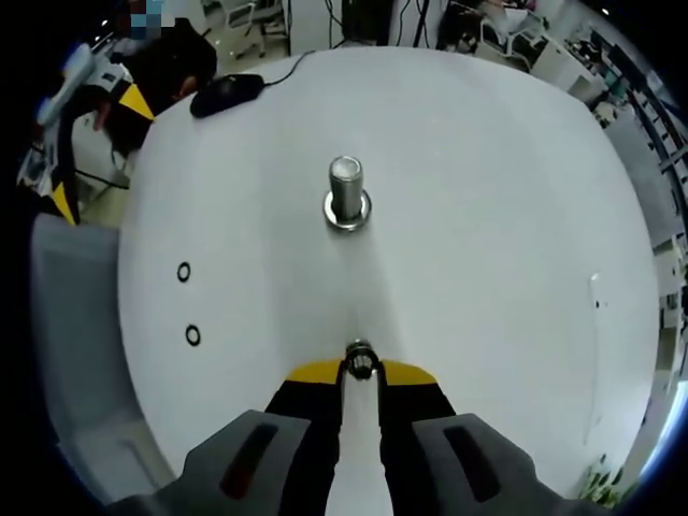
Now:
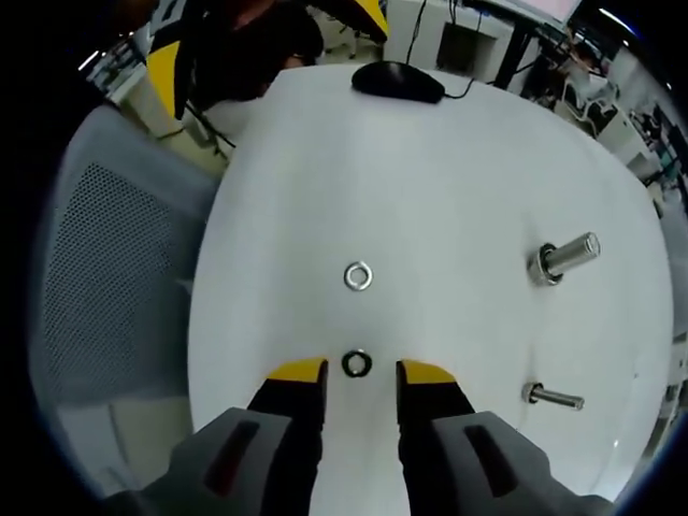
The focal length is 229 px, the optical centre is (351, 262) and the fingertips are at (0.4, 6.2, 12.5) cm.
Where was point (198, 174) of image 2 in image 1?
[104, 233]
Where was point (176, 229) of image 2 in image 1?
[98, 277]
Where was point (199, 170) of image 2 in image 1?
[104, 230]
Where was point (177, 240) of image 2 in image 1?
[101, 285]
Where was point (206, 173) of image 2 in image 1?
[110, 229]
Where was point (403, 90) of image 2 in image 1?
[231, 99]
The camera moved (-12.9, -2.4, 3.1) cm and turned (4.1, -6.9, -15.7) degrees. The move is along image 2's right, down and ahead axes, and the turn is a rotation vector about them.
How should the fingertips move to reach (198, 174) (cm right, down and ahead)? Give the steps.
Same point in image 1: (104, 233)
Lens distortion: too large to triangulate
Estimated depth ≈ 16.6 cm
Right of the camera ≈ -14.3 cm
Down from the camera ≈ -8.2 cm
Offset = (right, down, depth) − fingertips = (-14.3, -8.2, 16.6) − (0.4, 6.2, 12.5) = (-14.7, -14.4, 4.1) cm
Between the fingers? no
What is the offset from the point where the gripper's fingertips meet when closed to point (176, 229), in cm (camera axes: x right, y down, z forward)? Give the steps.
Same point in image 1: (98, 277)
Lens distortion: too large to triangulate
Estimated depth ≈ 15.6 cm
Right of the camera ≈ -15.3 cm
Down from the camera ≈ -2.9 cm
Offset = (right, down, depth) − fingertips = (-15.3, -2.9, 15.6) − (0.4, 6.2, 12.5) = (-15.7, -9.1, 3.1) cm
Between the fingers? no
